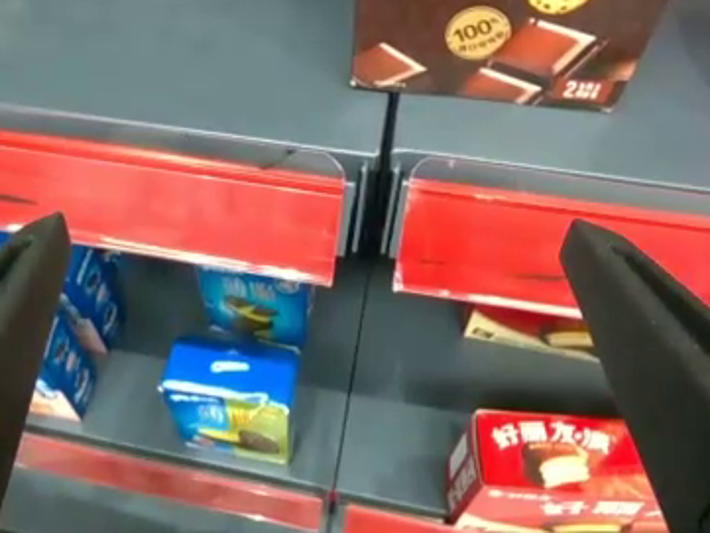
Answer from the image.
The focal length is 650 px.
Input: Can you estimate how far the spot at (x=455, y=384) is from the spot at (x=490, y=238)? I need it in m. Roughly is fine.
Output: about 0.42m
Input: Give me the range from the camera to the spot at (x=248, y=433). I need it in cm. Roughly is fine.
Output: about 51cm
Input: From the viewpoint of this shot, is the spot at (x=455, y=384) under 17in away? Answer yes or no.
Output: no
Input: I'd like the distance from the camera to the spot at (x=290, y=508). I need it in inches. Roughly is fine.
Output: about 22in
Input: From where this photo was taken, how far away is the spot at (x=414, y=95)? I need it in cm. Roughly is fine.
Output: about 23cm
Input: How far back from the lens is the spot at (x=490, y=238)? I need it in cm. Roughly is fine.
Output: about 22cm
